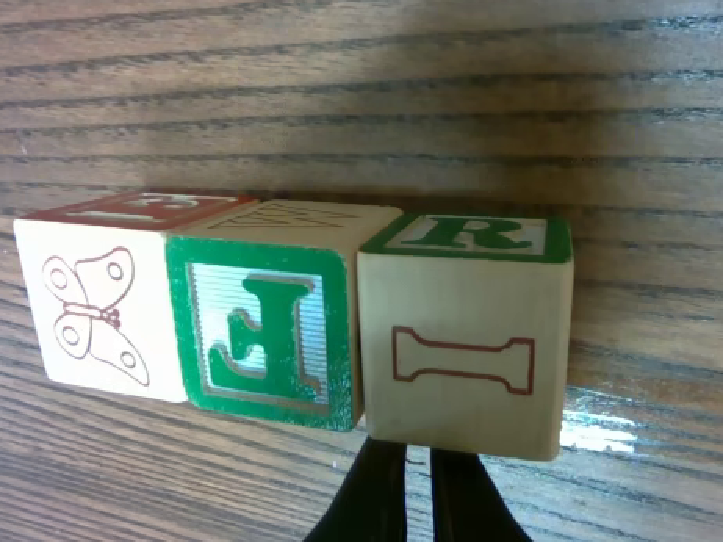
**Question:** In the camera image, which way should you not move to go from the butterfly block near (91, 243) toward the cube near (464, 276), left or right?
**Answer:** Left.

**Question:** Going straight to the butterfly block near (91, 243) from the cube near (464, 276), does the wrist move toward the image's left or right side?
**Answer:** Left.

